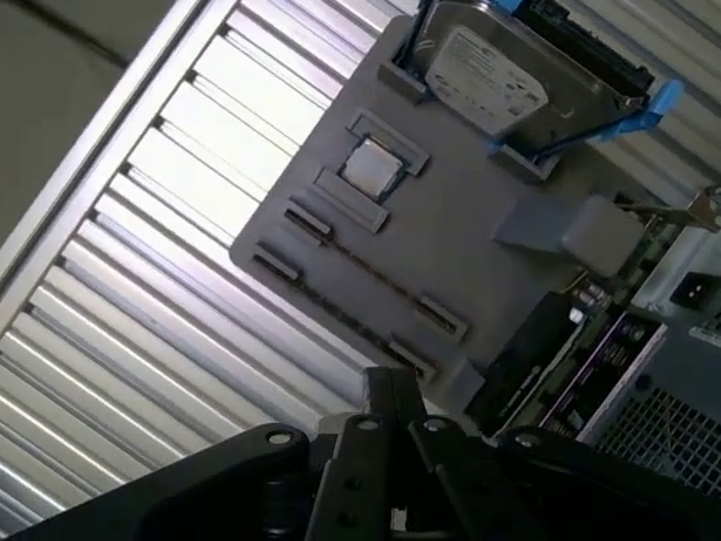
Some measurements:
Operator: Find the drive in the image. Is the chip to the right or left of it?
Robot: left
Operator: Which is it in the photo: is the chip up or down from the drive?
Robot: down
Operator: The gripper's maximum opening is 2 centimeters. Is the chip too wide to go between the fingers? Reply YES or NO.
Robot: YES
